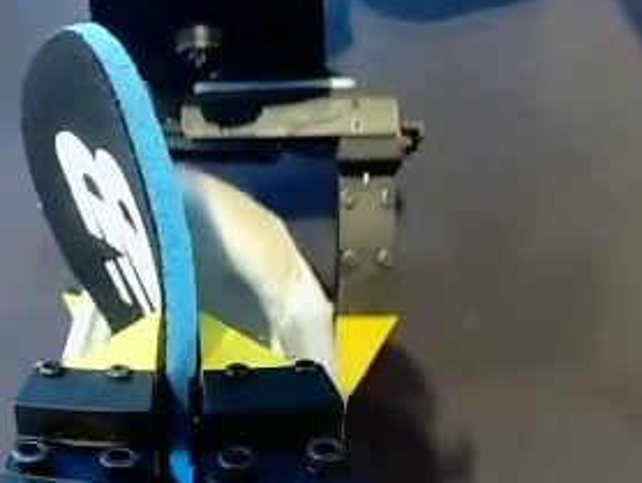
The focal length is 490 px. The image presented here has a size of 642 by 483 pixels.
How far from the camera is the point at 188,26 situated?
11.9 cm

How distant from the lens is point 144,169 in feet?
0.308

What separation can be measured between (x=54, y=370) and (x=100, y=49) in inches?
2.84

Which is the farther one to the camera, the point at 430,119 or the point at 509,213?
the point at 430,119

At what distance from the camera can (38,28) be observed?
0.311 meters

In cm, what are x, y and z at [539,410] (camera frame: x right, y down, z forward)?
(10.0, 7.8, 19.4)

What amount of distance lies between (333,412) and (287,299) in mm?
46

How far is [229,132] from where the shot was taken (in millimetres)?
159

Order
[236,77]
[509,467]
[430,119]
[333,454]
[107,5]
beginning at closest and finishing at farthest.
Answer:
[333,454] → [107,5] → [236,77] → [509,467] → [430,119]

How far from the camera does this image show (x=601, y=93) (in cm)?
25.9

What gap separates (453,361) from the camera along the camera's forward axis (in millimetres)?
206

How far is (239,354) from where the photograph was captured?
0.101 m

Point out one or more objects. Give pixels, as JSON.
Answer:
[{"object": "insole", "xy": [105, 186]}]

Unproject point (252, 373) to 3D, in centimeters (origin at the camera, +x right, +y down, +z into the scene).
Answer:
(-1.2, 2.6, 9.4)

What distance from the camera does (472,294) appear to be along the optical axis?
8.58 inches

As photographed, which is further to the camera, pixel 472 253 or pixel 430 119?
pixel 430 119

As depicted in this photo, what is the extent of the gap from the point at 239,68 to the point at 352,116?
4.1cm

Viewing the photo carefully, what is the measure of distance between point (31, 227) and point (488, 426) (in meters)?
0.252
